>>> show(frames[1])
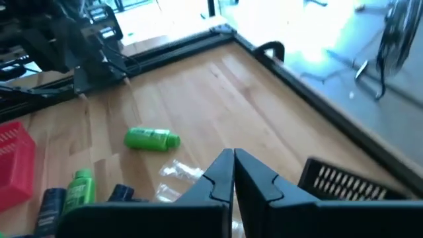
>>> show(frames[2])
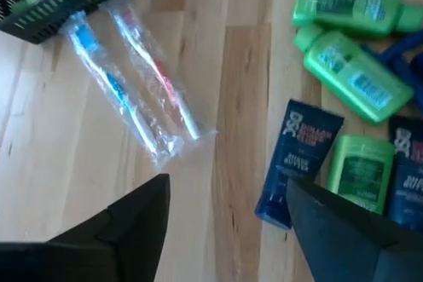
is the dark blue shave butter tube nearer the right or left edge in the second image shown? Right.
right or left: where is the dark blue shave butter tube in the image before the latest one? Left.
